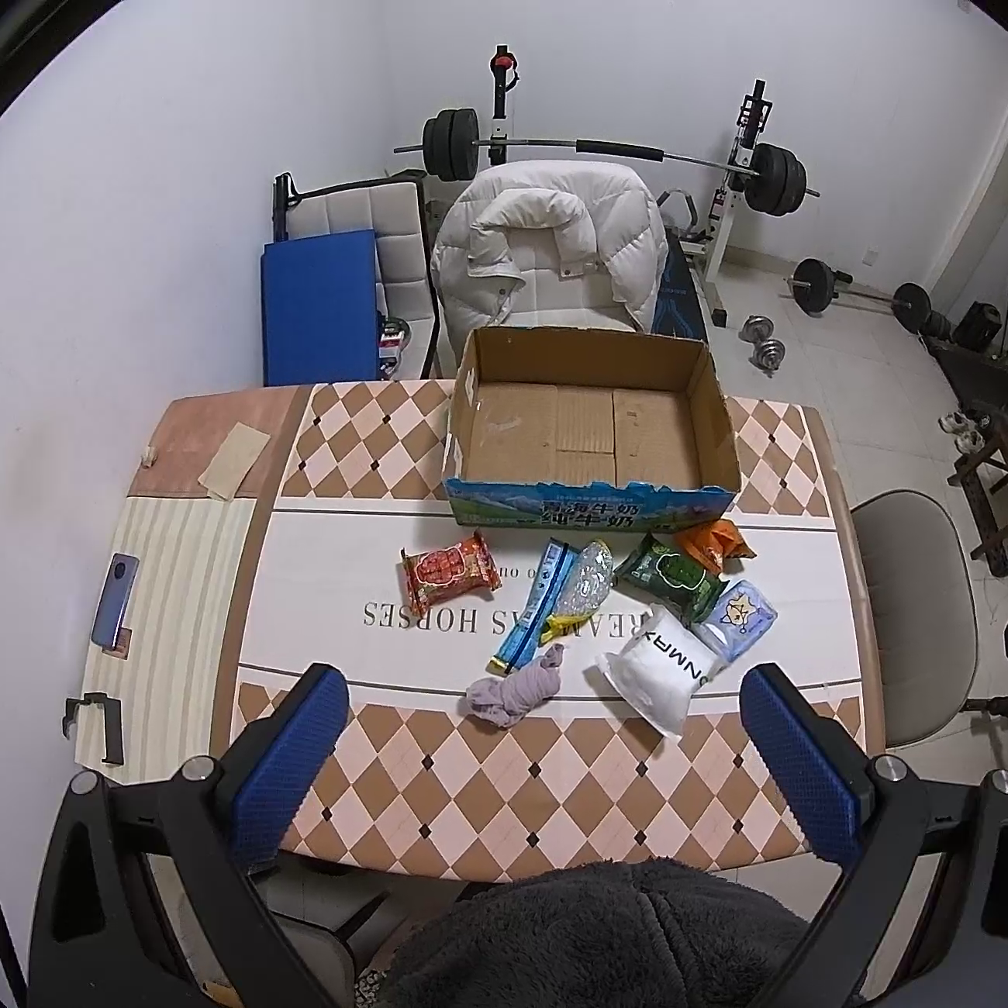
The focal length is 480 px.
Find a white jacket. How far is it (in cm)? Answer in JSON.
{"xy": [548, 249], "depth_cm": 97.8}
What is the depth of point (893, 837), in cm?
4.9
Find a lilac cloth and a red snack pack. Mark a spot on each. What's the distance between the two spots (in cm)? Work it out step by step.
Lilac cloth: at (517, 691), depth ≈ 46.2 cm
Red snack pack: at (451, 572), depth ≈ 49.3 cm
Difference in the image plane ≈ 13.7 cm
Depth difference = 49.3 - 46.2 = 3.1 cm
Straight-line distance = sqrt(difference in the image plane^2 + depth difference^2) = sqrt(13.7^2 + 3.1^2) = 14.0 cm
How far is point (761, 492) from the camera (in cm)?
58.7
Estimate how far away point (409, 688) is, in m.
0.47
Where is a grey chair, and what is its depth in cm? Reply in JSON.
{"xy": [920, 613], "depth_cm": 45.9}
